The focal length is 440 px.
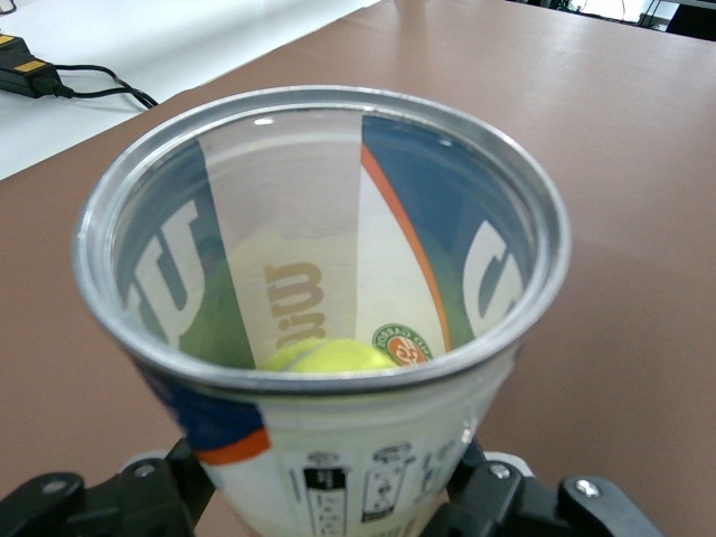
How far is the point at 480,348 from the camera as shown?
2.83 inches

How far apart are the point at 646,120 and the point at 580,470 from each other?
1.754 ft

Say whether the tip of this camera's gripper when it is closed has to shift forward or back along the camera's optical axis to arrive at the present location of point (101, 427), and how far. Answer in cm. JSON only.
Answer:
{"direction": "forward", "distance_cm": 8.6}

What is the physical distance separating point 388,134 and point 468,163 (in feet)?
0.09

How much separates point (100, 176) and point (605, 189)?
1.701 feet

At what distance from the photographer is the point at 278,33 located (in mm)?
763

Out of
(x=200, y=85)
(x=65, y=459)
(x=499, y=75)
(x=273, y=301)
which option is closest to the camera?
(x=273, y=301)

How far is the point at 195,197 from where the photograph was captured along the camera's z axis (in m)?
0.12

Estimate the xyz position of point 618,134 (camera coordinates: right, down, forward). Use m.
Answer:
(0.329, -0.178, 0.551)

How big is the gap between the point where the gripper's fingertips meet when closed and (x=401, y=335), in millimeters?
46

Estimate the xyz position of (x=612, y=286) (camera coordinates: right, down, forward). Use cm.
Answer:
(20.8, 1.1, 35.6)

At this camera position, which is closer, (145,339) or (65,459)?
(145,339)

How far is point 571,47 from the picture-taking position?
0.79 meters

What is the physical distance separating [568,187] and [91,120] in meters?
0.55

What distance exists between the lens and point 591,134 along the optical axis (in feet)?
1.79

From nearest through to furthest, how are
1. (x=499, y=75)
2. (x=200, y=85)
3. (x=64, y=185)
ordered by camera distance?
1. (x=64, y=185)
2. (x=200, y=85)
3. (x=499, y=75)

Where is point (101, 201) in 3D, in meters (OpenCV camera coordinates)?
(-0.057, -0.016, 0.094)

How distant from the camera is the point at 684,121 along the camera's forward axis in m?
0.59

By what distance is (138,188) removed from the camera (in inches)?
4.08

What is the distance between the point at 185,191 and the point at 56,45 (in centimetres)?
76.7

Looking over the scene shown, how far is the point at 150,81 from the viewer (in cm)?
59.7

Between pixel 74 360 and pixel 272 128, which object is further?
pixel 74 360

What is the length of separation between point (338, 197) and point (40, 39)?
0.81m

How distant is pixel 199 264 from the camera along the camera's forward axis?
0.429ft

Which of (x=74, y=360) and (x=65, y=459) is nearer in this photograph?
(x=65, y=459)

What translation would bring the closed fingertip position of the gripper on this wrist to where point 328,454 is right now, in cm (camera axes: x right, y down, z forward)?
(0.4, -3.0, -8.7)

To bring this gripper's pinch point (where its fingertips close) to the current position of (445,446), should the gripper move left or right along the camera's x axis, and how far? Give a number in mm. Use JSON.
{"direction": "right", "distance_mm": 28}
